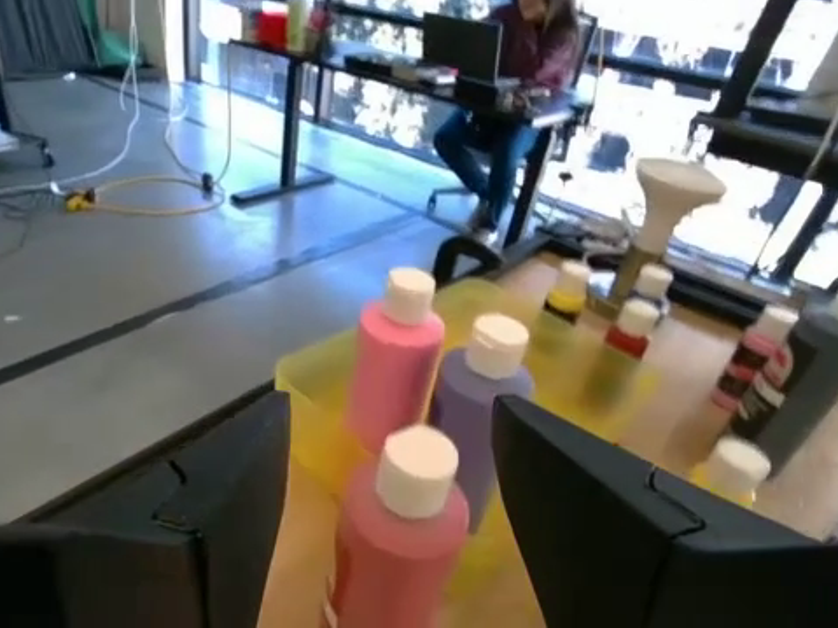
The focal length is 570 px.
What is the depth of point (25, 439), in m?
1.46
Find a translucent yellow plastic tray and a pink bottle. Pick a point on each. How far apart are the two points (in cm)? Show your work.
Translucent yellow plastic tray: at (595, 385), depth: about 48.0 cm
Pink bottle: at (405, 515), depth: about 20.5 cm
Difference in the image plane: about 19.6 cm
Depth difference = 48.0 - 20.5 = 27.5 cm
Straight-line distance = sqrt(difference in the image plane^2 + depth difference^2) = sqrt(19.6^2 + 27.5^2) = 33.8 cm
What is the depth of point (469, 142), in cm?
268.9
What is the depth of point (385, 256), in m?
2.66
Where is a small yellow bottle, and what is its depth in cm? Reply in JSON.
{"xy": [735, 469], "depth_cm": 31.7}
